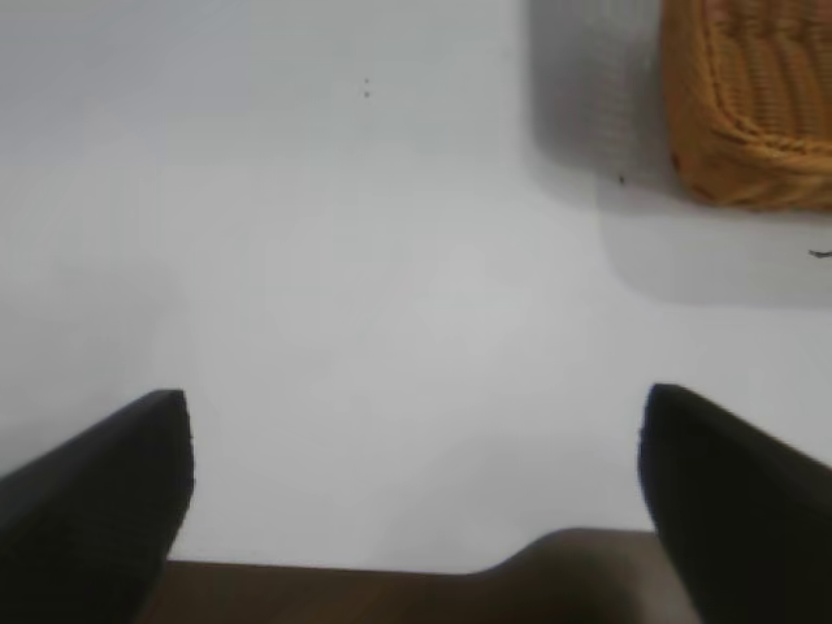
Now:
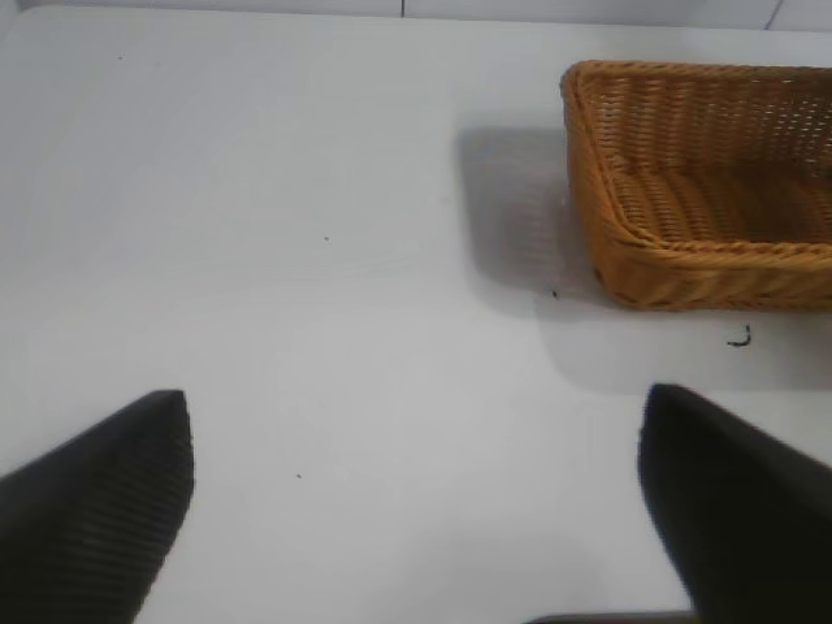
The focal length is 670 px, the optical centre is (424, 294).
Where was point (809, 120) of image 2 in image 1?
out of view
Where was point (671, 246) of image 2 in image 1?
[777, 143]
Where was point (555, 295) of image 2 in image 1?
[622, 181]
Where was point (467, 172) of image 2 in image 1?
[536, 18]
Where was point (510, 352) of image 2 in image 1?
[563, 245]
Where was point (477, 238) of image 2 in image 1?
[540, 104]
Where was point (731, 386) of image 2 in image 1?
[806, 303]
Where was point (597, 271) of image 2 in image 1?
[676, 158]
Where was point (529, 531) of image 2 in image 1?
[563, 442]
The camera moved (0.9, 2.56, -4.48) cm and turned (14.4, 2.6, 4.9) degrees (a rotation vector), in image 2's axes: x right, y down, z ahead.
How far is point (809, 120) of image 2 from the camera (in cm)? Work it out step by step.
Match in image 1: out of view, so can't triangulate
Estimated depth ≈ 52.1 cm
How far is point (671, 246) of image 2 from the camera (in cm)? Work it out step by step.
Match in image 1: (777, 143)
Lens distortion: small
With the camera's turn undone = (777, 143) rotated by (-14.4, -2.6, -4.9) degrees = (723, 288)
Shift in x = 723 - 671 = 52 px
Pixels from centre = 723 - 424 = 299 px
Depth = (focal length * move right - pixels from centre * move ahead) / shift = (670 * 0.9 - 299 * (-4.48)) / 52 = (603 - (-1339.52)) / 52 = 1942.52 / 52 = 37.4 cm
